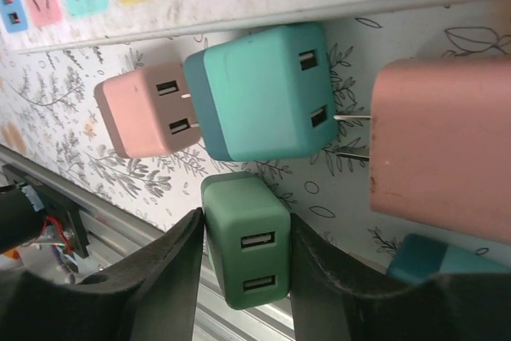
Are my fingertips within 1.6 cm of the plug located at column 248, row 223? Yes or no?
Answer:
No.
